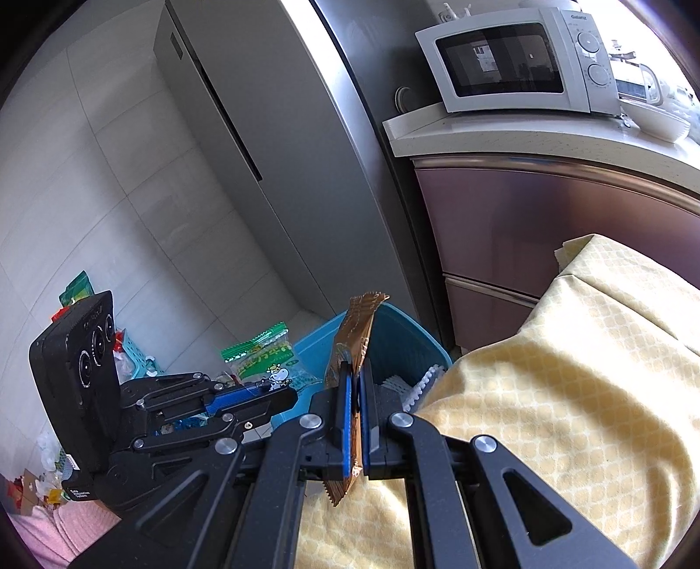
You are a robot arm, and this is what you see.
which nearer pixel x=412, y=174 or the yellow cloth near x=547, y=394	the yellow cloth near x=547, y=394
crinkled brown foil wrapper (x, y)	x=357, y=332
